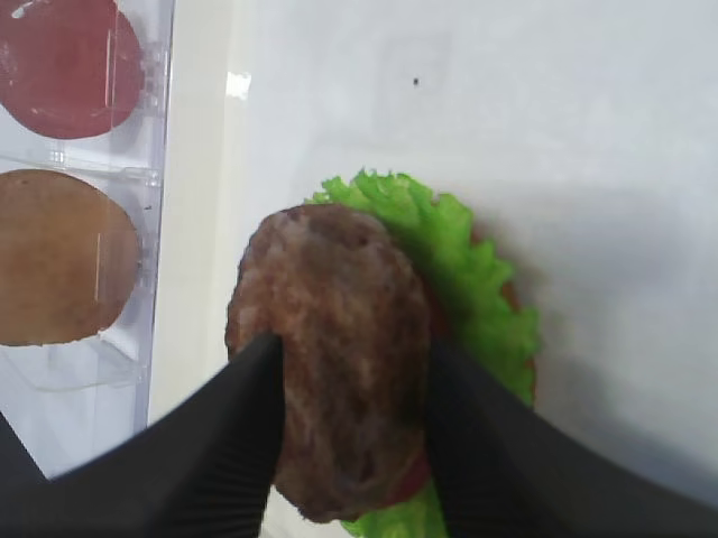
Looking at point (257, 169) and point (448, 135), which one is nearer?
point (448, 135)

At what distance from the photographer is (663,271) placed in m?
0.130

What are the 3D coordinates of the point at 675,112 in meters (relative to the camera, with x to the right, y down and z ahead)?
(0.072, -0.032, 0.127)

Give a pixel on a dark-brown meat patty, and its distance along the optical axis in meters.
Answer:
(338, 337), 0.116 meters

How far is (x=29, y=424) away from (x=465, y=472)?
0.552 meters

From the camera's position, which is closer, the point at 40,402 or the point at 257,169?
the point at 257,169

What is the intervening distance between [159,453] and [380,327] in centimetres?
5.4

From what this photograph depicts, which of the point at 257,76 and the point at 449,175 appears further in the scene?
the point at 257,76

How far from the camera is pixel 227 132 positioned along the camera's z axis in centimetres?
25.9

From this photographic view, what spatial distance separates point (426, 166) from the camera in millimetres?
177

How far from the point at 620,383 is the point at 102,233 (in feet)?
0.873

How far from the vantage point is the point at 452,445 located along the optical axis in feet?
0.320

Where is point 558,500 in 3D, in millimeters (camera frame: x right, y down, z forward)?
(21, 27, 61)

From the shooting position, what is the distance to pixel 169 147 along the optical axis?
0.252m

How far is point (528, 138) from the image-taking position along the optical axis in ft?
0.499

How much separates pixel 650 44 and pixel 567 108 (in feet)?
0.075

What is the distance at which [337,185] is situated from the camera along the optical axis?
16.9 cm

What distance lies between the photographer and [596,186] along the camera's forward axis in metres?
0.140
